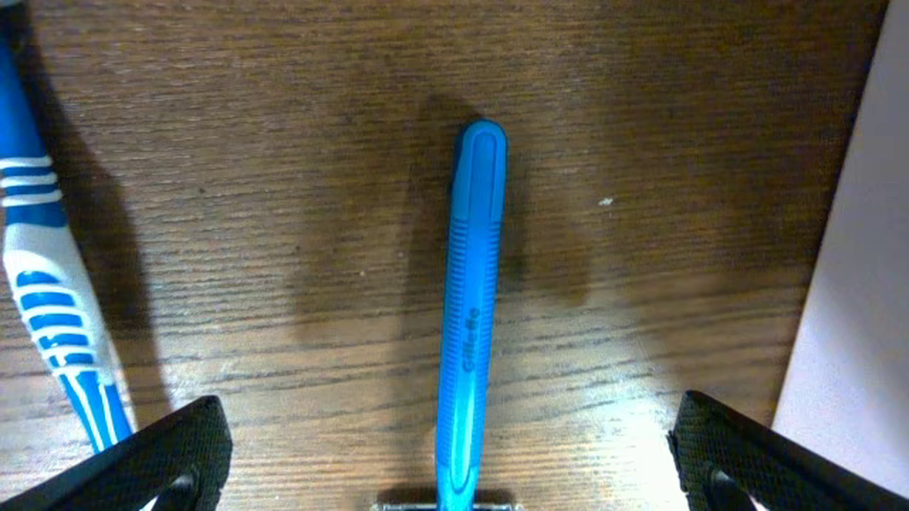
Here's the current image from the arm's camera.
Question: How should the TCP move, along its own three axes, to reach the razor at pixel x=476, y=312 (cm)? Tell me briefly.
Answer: Move 0.5 centimeters to the right, 1.8 centimeters up and 1.3 centimeters forward.

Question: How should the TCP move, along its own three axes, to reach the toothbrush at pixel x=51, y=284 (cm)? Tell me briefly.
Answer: Move 8.0 centimeters to the left, 2.7 centimeters up and 0.9 centimeters forward.

